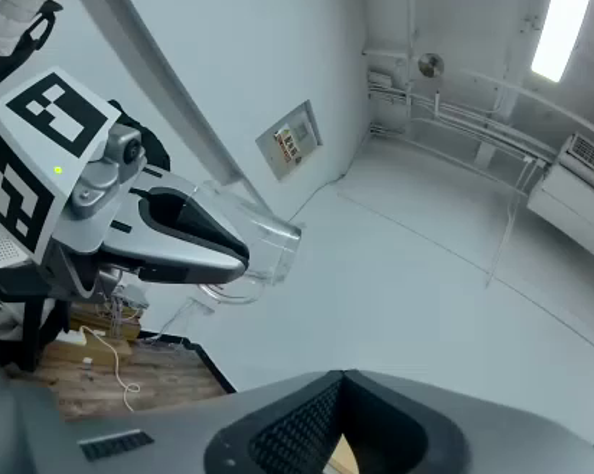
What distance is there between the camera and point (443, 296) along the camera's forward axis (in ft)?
4.620

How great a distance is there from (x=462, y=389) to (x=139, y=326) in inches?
91.29

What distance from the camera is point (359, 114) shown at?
214.9 centimetres

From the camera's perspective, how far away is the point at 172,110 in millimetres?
1157

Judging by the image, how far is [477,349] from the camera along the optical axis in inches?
43.73

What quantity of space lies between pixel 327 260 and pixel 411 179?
1.222 meters

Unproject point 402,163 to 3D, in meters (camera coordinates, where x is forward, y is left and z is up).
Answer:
(2.181, -1.129, 0.839)

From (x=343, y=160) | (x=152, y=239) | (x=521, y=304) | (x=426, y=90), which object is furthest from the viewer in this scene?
(x=343, y=160)

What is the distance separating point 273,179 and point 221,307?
1.315 metres

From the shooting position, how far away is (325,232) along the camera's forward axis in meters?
2.082

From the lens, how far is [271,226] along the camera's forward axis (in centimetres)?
19.9

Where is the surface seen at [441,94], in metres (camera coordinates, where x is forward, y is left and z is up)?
(1.573, -1.247, 1.367)

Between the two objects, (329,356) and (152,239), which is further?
(329,356)

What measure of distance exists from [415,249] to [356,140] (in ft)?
4.630

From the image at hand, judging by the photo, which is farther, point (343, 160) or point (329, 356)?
point (343, 160)

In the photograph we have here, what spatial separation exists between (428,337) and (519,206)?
1627 mm

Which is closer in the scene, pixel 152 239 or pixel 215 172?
pixel 152 239

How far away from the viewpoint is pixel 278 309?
185.3cm

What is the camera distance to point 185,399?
124.4 centimetres

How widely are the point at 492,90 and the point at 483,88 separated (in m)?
0.073

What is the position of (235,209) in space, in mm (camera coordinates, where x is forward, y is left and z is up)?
(198, 55, 25)

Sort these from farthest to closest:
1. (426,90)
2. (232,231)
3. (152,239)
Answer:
(426,90)
(232,231)
(152,239)

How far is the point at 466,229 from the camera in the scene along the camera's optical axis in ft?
5.214
